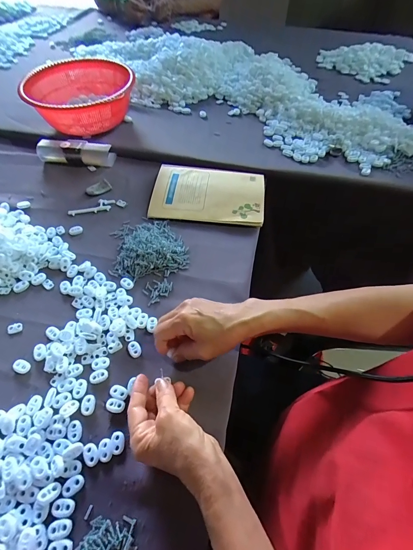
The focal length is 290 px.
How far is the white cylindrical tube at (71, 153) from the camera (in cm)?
61.6
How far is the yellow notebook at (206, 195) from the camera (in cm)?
55.2
